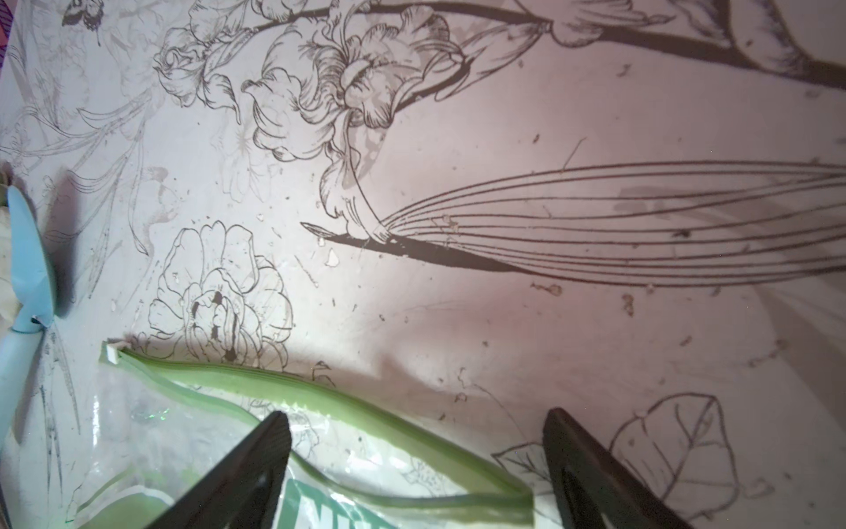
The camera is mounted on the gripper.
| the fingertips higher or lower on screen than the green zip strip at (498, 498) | Higher. |
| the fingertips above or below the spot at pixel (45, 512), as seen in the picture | Above. |
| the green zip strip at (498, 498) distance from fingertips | 0.04 m. |
